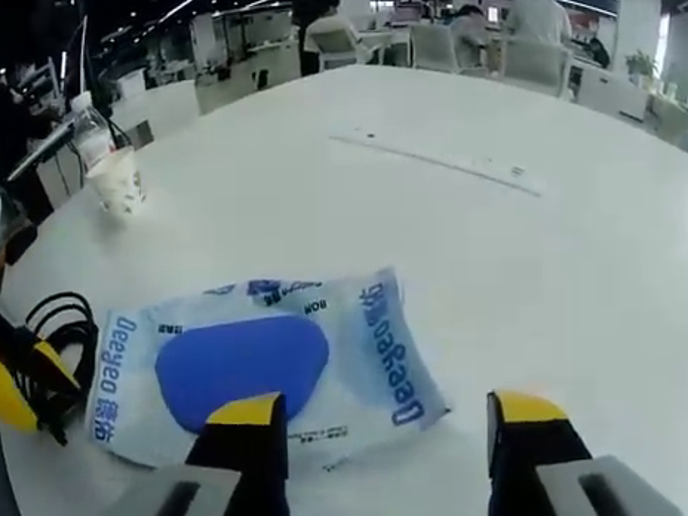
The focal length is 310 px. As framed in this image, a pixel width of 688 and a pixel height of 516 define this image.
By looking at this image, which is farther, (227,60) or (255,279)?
(227,60)

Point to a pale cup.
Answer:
(114, 183)

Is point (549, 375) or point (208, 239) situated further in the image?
point (208, 239)

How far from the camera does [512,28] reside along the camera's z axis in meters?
1.581

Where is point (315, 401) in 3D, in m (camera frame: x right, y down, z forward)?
(-0.015, 0.068, 0.140)

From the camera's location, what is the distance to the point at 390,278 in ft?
0.596

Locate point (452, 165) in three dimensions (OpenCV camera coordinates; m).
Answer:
(0.120, -0.105, 0.326)

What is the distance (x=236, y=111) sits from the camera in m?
0.630

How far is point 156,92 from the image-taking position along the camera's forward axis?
159.4cm

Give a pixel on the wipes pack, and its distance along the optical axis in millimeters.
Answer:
(255, 366), 157 millimeters

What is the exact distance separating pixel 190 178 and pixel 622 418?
50.4 centimetres

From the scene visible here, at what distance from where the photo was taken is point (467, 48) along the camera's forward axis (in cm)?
176.7

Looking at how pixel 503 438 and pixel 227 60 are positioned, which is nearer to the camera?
pixel 503 438

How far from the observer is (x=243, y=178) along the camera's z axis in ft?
1.169

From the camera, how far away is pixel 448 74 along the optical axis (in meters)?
0.752

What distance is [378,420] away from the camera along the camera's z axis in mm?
128

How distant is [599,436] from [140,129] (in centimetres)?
221.2

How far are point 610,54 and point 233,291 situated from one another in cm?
563.8

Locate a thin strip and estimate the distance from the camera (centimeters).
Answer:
[441,159], 33.7 centimeters

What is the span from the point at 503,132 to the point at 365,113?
22.9 centimetres

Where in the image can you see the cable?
[58,326]
